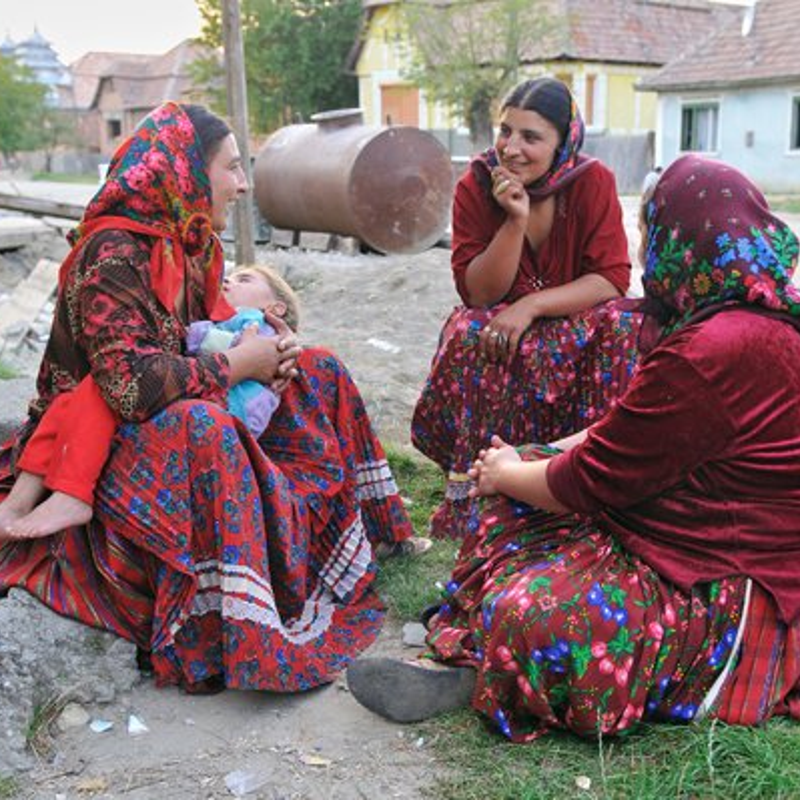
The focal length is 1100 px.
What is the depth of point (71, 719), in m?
2.820
